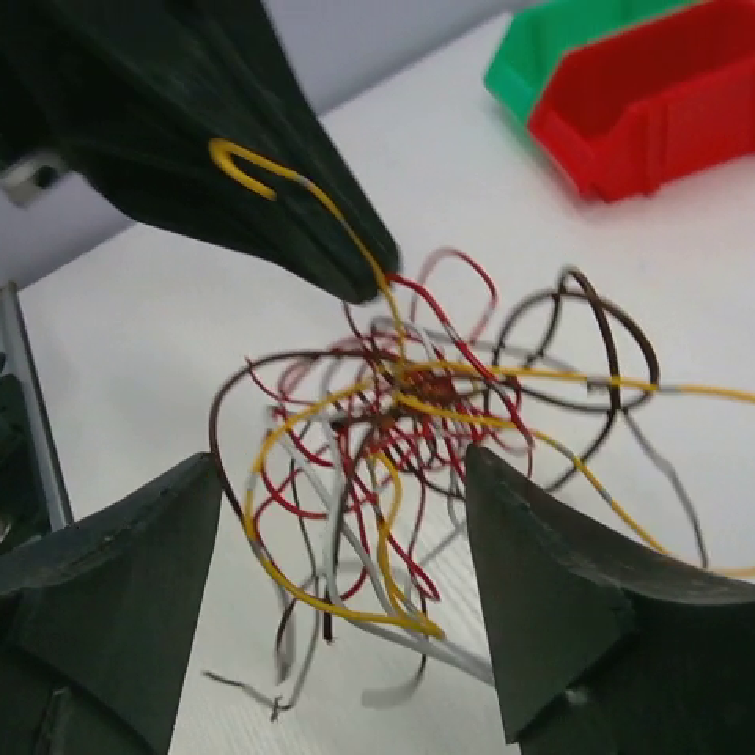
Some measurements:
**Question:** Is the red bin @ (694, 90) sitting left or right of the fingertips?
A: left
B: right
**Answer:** B: right

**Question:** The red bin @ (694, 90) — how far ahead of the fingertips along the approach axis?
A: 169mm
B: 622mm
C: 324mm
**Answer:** C: 324mm

